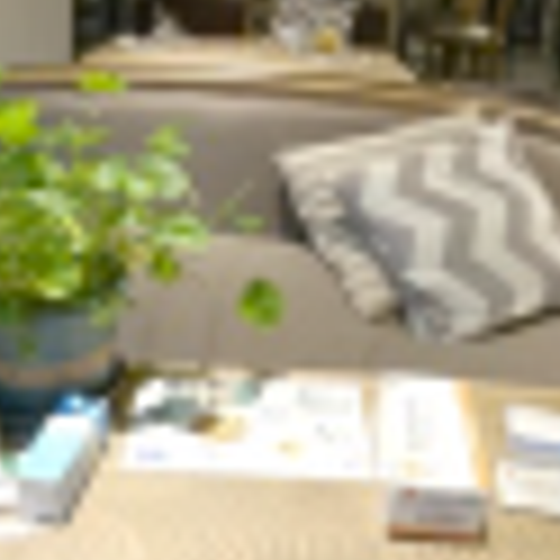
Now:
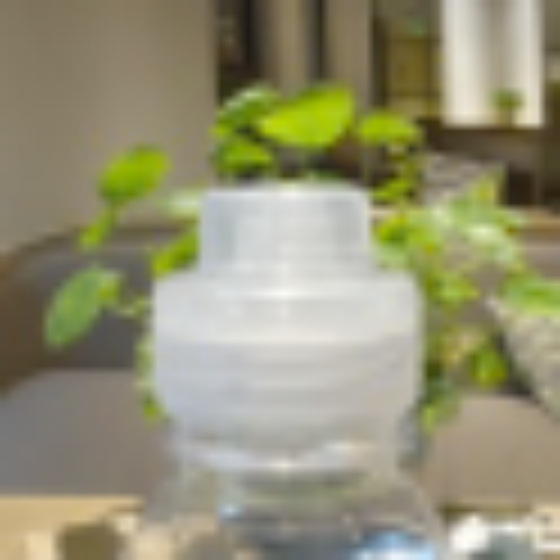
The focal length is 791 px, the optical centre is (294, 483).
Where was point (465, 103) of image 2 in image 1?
out of view
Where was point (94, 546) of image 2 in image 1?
out of view
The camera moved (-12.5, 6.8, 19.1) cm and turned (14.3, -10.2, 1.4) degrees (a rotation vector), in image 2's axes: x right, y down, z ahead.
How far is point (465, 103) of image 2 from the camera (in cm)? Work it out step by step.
In image 1: out of view, so can't triangulate
Depth ≈ 458.7 cm
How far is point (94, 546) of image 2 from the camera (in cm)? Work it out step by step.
In image 1: out of view, so can't triangulate
Depth ≈ 46.9 cm
